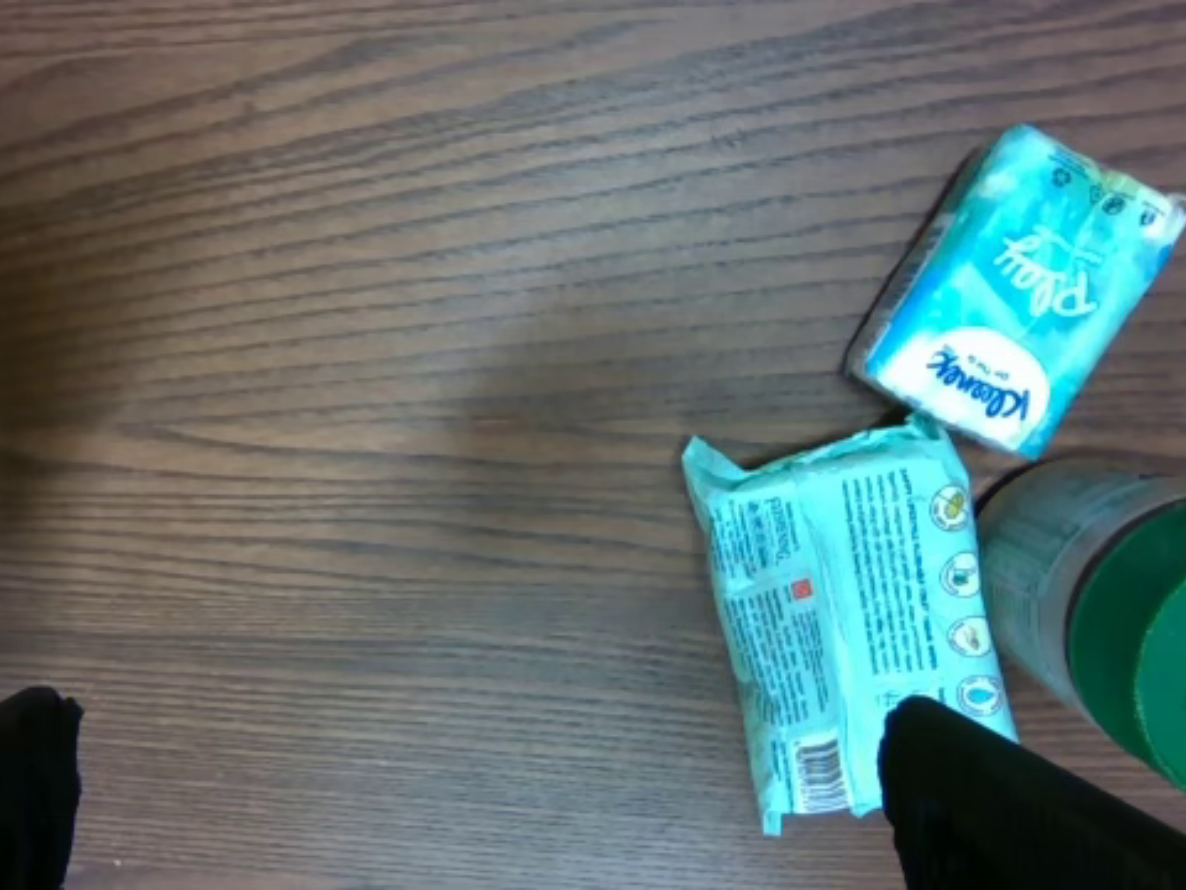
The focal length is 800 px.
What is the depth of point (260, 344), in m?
0.261
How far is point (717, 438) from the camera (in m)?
0.248
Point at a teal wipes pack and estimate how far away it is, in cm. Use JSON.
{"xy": [1041, 250], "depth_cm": 20.4}
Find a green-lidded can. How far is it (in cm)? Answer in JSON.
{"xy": [1140, 564], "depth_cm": 16.9}
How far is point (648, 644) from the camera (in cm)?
25.8
